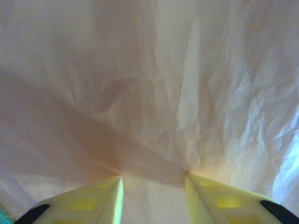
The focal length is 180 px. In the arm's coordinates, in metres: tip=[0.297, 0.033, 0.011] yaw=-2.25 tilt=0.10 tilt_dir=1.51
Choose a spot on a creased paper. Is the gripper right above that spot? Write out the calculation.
Creased paper: pixel (149, 70)
Where the gripper would land: (154, 181)
Gap right in the picture ≈ -0.001 m
Gap up in the picture ≈ 0.058 m
Picture right, in the arm's axes = (cos(yaw), sin(yaw)) = (cos(-2.25), sin(-2.25)) = (-0.628, -0.778)
Picture up, in the arm's axes = (-sin(yaw), cos(yaw)) = (0.778, -0.628)
Move = gap right * picture right + gap up * picture up = -0.001 * (-0.628, -0.778) + 0.058 * (0.778, -0.628) = (0.046, -0.036) m
Target = tip + move = (0.297, 0.033) + (0.046, -0.036) = (0.343, -0.003) m
Distance to move = sqrt(0.046^2 + (-0.036)^2) = 0.058 m
Lined up (within 0.02 m)? 0.058 >= 0.02, so no
